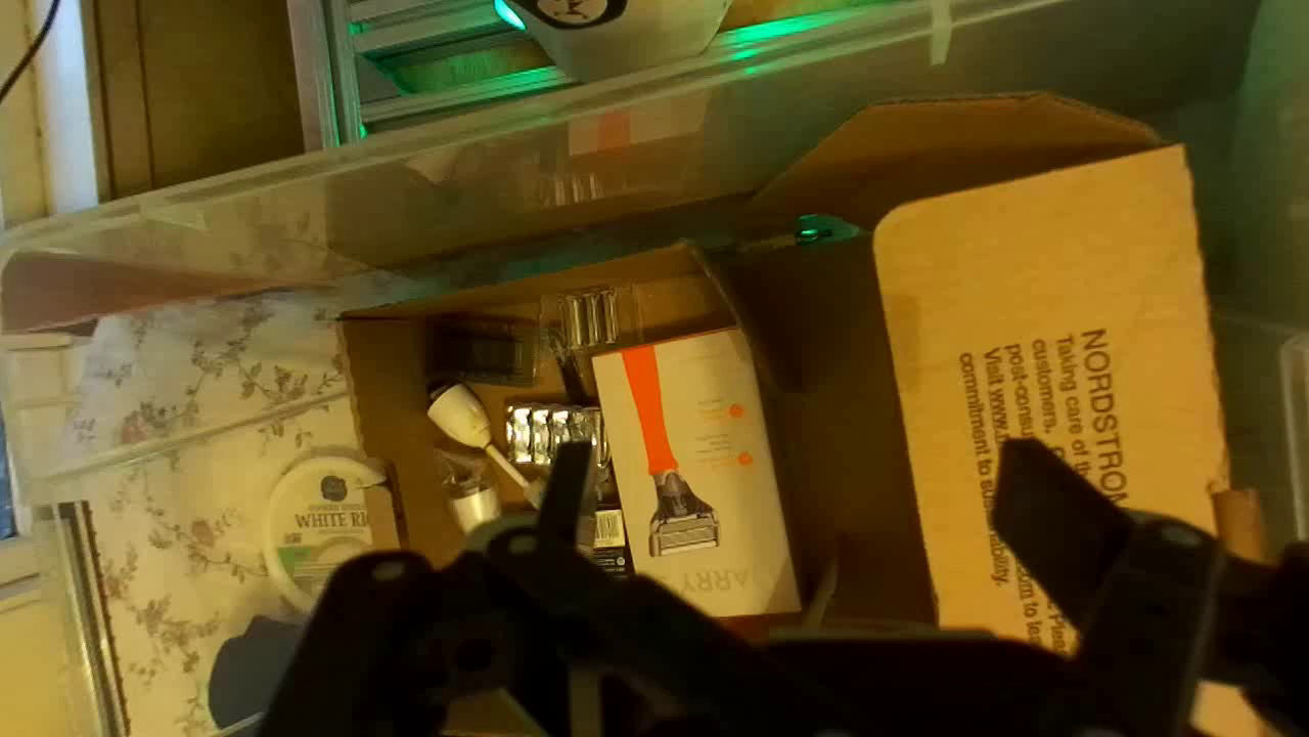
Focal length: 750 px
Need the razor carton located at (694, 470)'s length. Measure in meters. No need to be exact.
0.19 meters

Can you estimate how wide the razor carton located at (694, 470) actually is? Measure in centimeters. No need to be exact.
11 centimeters

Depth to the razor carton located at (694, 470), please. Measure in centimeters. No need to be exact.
49 centimeters

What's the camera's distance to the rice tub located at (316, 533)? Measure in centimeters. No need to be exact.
60 centimeters

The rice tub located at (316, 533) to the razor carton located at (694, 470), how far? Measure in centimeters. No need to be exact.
33 centimeters

